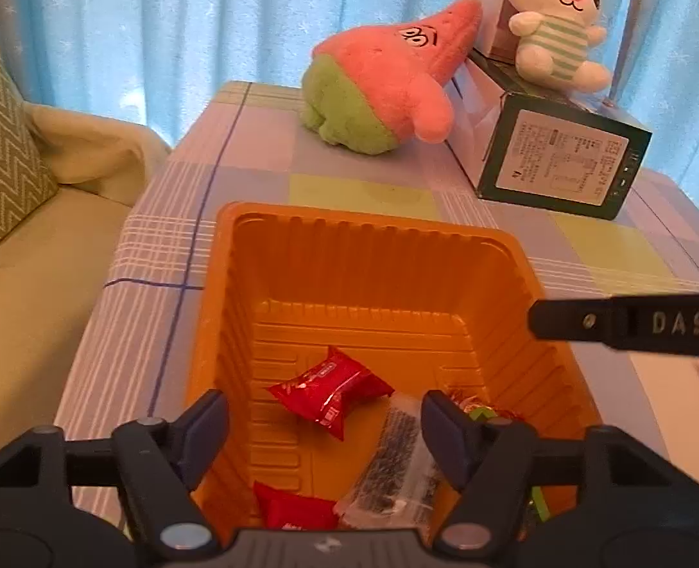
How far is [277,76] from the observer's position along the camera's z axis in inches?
33.10

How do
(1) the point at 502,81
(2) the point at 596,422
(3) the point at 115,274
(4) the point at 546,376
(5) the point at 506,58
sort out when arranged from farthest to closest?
(5) the point at 506,58 > (1) the point at 502,81 > (3) the point at 115,274 > (4) the point at 546,376 > (2) the point at 596,422

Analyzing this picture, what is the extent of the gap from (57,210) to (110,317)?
75.8 centimetres

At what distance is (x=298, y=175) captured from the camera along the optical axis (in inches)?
18.86

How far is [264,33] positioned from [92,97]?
20.55 inches

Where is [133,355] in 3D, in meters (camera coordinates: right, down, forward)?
(-0.139, 0.046, 0.285)

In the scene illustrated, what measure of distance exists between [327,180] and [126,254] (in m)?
0.218

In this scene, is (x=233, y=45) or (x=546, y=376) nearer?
(x=546, y=376)

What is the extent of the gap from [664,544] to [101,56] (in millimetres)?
1220

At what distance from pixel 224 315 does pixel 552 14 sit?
0.443 metres

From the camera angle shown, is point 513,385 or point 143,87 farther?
point 143,87

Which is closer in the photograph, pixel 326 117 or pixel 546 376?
pixel 546 376

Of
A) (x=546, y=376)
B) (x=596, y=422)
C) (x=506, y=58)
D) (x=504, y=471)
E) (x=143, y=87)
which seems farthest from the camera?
(x=143, y=87)

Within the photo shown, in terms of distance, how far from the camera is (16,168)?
0.784 metres

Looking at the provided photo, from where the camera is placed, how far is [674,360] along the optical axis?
14.81 inches

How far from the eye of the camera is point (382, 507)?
0.730 feet

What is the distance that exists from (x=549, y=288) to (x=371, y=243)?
7.54 inches

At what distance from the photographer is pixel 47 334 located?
2.204ft

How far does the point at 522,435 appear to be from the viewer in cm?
9.5

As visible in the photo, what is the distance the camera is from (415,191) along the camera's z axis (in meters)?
0.496

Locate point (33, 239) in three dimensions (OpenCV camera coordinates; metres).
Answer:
(-0.630, -0.088, 0.805)

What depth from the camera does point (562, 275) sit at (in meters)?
0.434

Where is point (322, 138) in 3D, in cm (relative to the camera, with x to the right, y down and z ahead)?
(-3.0, -16.8, 53.5)
